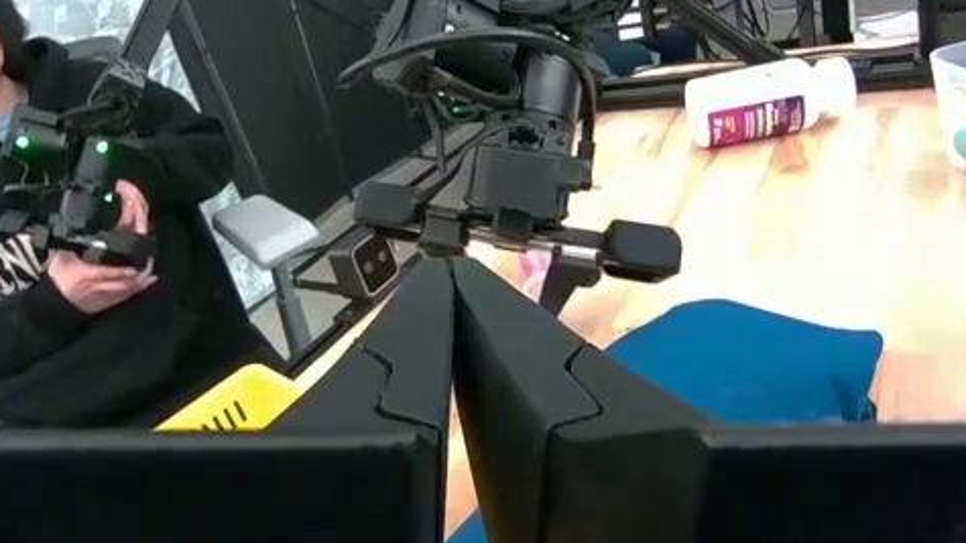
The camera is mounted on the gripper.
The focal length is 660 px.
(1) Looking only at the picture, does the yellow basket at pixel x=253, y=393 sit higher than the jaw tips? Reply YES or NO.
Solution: NO
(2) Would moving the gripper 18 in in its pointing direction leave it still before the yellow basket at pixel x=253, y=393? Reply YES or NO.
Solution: NO
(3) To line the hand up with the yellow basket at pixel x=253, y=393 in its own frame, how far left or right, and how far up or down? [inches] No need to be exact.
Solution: left by 4, down by 7
